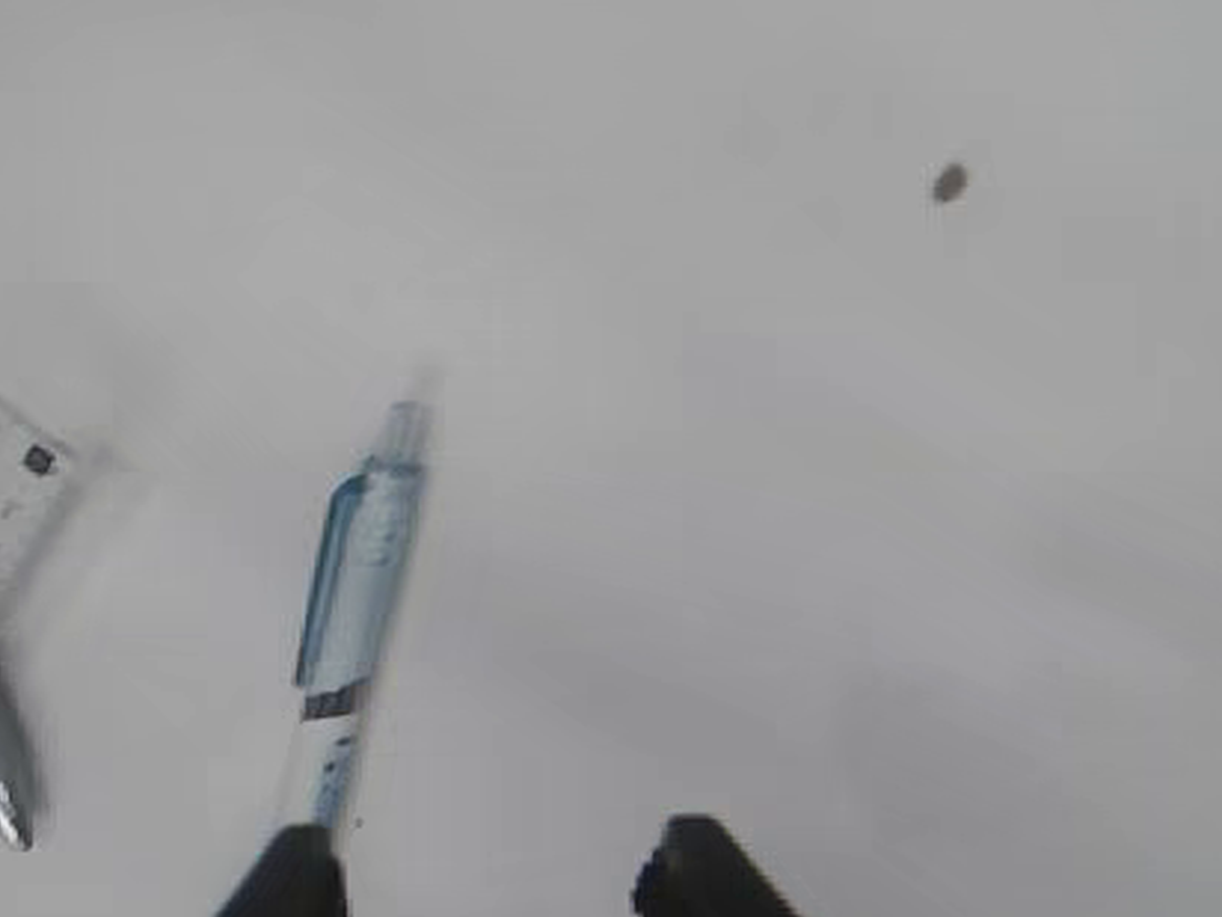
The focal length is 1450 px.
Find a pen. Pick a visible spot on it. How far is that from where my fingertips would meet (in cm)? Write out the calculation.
Where the fingertips would meet: at (485, 862), depth ≈ 12.1 cm
Pen: at (378, 503), depth ≈ 27.6 cm
Ahead = object depth − fingertip depth = 27.6 − 12.1 = 15.5 cm
Right of the fingertips ≈ -2.2 cm
Down from the fingertips ≈ -3.6 cm
Distance = √(ahead² + right² + down²) = √(15.5² + (-2.2)² + (-3.6)²) = 16.1 cm
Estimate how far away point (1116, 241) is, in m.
0.26
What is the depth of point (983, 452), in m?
0.27
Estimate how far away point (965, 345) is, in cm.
26.6
